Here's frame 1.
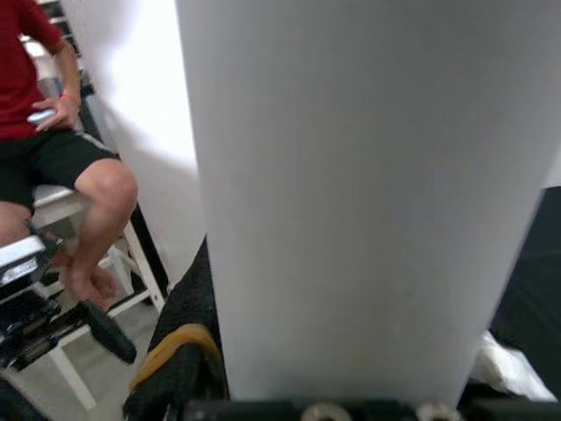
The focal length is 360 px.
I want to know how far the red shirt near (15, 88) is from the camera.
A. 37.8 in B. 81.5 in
A
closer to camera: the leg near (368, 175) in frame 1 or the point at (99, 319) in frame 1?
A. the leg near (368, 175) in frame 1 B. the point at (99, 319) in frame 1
A
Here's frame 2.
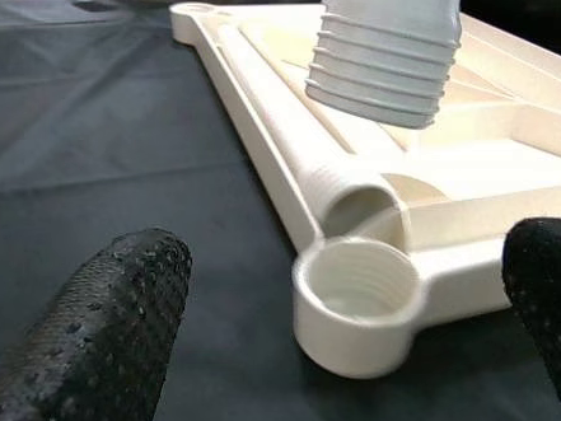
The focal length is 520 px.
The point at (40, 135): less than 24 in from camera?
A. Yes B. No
A
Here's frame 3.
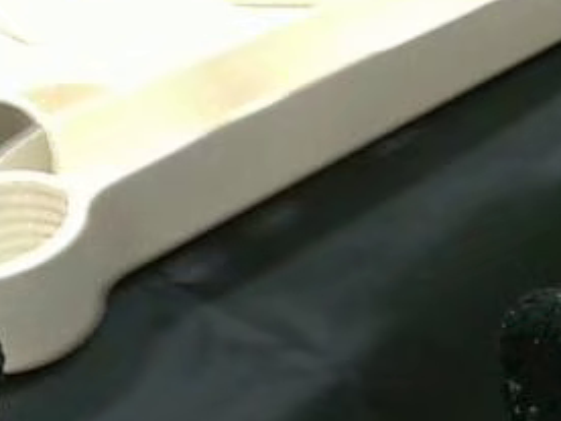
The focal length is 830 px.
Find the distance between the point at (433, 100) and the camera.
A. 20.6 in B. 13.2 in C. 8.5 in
B
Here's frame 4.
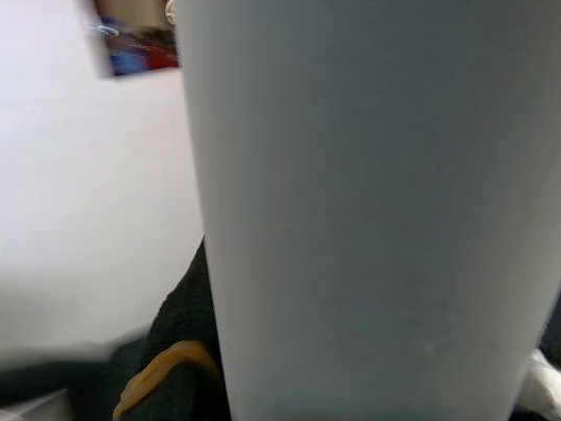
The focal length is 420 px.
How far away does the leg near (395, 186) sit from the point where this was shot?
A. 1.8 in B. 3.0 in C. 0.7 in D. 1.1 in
A
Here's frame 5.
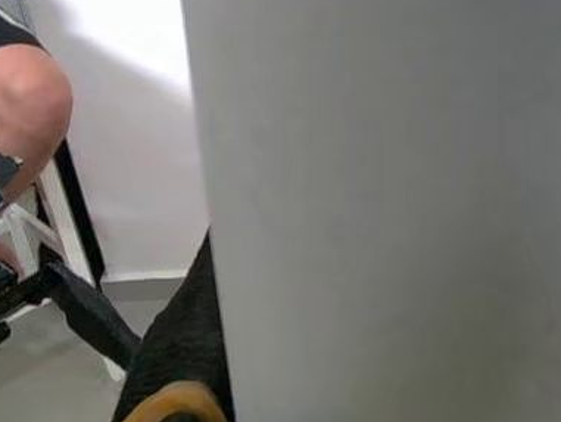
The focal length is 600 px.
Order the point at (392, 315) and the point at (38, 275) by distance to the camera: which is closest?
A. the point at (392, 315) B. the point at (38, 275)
A
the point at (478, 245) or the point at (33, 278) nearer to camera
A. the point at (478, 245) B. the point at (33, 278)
A
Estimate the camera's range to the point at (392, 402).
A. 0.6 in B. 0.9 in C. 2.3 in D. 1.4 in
C
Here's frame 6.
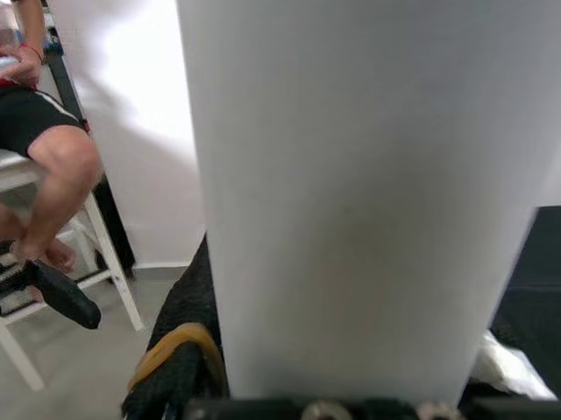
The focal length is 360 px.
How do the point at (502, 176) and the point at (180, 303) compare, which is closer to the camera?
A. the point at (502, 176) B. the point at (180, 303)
A
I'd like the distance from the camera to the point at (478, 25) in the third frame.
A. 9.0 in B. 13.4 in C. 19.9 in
B
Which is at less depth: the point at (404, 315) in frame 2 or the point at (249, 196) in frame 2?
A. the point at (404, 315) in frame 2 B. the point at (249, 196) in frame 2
A
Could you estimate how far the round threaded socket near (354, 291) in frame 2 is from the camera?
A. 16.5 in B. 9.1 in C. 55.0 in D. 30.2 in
B
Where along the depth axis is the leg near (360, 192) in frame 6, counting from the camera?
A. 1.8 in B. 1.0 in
A
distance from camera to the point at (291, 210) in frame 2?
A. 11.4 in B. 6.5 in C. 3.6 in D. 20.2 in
A
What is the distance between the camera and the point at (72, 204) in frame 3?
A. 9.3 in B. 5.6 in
A
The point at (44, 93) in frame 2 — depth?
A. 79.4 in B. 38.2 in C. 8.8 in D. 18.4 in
D
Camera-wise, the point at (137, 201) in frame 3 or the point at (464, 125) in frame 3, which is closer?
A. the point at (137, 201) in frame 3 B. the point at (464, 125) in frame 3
A
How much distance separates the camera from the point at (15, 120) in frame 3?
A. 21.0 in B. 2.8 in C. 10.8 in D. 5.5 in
C
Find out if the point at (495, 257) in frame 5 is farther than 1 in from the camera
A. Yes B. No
A
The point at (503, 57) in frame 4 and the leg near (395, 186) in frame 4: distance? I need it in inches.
0.7 in
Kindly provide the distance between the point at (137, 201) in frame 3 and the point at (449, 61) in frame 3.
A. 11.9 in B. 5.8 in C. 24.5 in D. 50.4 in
B
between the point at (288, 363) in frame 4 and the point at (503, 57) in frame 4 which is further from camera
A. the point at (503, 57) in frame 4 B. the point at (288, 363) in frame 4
B
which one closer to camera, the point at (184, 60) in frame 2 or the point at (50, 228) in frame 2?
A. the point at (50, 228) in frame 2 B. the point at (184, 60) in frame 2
A
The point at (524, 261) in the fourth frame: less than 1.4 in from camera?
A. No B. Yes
A
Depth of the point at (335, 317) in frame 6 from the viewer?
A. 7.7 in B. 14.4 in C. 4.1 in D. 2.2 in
D
